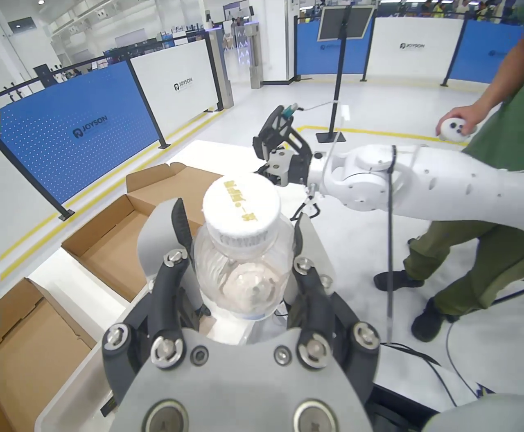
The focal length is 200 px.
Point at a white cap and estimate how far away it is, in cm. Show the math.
Pixel: (240, 210)
Endpoints: (203, 207), (278, 218)
Size in pixels = √((278 - 203)² + (218 - 207)²) = 76 px
True size ≈ 3.3 cm
Distance from the camera = focal length · true size / size in pixels = 200 · 3.3 / 76 = 8.7 cm
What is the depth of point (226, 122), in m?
3.234
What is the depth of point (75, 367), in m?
0.341
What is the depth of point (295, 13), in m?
3.542
